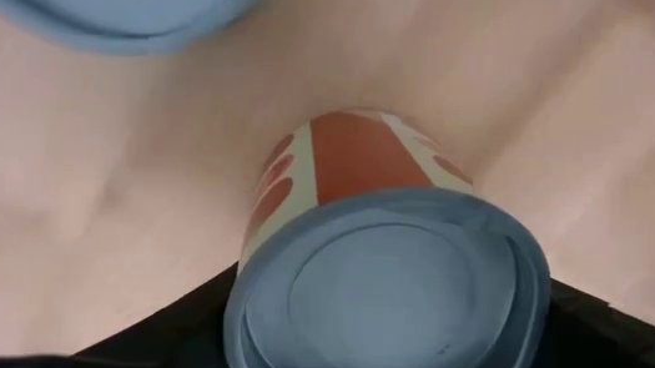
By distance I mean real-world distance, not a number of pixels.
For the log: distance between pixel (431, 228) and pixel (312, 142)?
3.6 centimetres
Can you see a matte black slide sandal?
No
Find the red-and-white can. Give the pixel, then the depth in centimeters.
(387, 288), 8.1 centimetres
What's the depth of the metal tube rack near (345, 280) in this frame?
Metal tube rack not found
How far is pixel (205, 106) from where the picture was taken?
11.1 centimetres
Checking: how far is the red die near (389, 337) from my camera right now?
Not in the image
